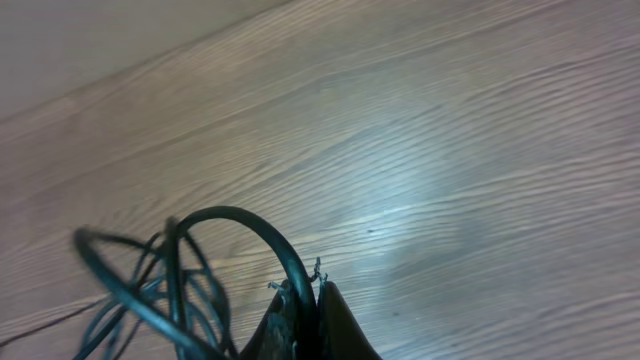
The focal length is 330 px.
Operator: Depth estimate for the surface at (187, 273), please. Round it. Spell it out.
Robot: forty-eight centimetres
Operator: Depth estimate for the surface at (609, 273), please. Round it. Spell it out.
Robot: thirty-seven centimetres
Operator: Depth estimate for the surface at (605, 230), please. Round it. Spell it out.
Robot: thirty-eight centimetres
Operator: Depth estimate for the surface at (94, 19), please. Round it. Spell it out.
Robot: forty-eight centimetres
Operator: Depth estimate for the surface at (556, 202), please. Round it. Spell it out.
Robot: thirty-nine centimetres
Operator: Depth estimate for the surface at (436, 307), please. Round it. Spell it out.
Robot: forty centimetres
